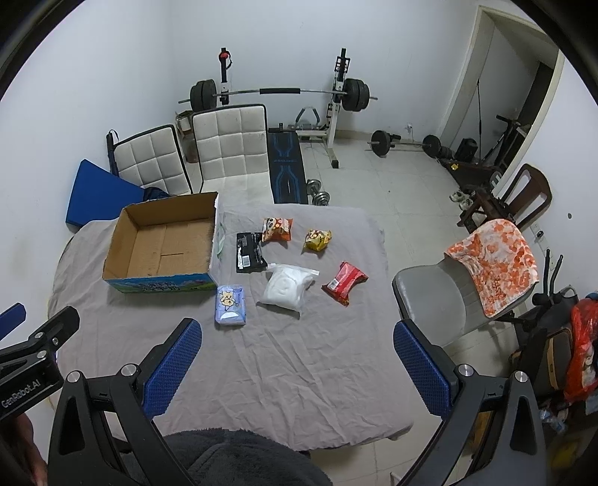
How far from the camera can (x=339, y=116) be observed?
2142 millimetres

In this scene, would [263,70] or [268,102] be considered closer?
[263,70]

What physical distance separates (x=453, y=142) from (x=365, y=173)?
1.710 metres

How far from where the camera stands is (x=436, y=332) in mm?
833

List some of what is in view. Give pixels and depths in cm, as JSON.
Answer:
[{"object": "panda pack", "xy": [276, 229], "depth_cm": 65.8}, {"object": "white bag", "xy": [285, 286], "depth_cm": 57.7}, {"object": "black pack", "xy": [248, 252], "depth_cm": 64.2}]

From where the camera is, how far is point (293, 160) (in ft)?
5.898

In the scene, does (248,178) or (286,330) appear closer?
(286,330)

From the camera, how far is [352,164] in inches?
83.72

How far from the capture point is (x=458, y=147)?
241.3 cm

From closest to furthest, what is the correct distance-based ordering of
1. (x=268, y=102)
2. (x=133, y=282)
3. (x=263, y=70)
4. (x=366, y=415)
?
(x=366, y=415)
(x=133, y=282)
(x=263, y=70)
(x=268, y=102)

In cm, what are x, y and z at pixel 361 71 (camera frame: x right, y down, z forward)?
(63.3, -179.6, 167.0)

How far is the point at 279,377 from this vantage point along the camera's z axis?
479 millimetres

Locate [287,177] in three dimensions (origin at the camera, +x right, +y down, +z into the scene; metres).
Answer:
(-0.076, -0.593, 1.722)

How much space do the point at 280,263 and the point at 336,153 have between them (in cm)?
196.7

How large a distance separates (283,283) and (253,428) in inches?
14.57

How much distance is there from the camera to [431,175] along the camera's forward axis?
7.203ft

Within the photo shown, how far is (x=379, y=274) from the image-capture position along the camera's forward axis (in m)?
0.637

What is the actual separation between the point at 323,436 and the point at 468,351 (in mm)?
1315
